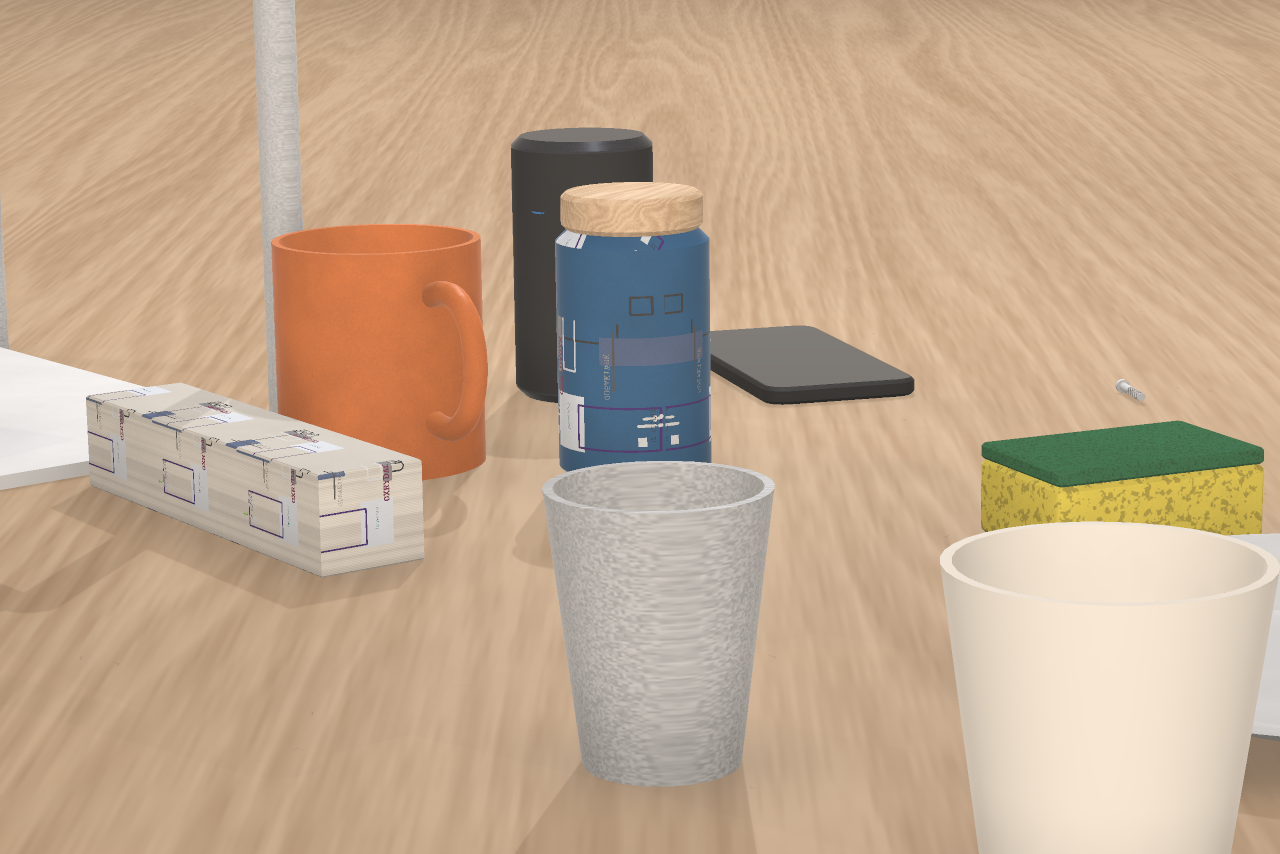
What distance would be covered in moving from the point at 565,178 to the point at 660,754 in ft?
1.848

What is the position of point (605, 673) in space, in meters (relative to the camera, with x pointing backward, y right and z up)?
(-0.894, -0.010, -0.071)

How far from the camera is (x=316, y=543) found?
1137mm

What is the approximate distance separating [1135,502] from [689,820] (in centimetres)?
33.6

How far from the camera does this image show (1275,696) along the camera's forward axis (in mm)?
964

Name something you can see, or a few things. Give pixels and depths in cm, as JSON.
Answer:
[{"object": "sponge", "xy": [1125, 479], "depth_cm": 114.6}, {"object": "bolt", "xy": [1129, 389], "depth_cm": 143.8}]

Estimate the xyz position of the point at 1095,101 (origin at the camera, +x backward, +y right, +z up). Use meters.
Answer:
(-2.698, 0.395, 0.283)

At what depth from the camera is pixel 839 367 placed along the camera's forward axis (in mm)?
1479

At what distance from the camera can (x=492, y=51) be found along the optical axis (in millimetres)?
3261

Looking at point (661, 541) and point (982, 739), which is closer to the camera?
point (982, 739)

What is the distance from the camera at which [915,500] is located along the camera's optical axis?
124.5 cm

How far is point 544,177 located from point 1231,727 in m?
0.716

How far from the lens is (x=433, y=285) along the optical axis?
127.2cm

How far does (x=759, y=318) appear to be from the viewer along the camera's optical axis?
5.450 feet

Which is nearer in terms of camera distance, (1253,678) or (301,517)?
(1253,678)

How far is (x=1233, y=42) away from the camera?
324.3 cm

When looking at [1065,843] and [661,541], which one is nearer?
[1065,843]

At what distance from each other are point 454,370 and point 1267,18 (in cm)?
241.8
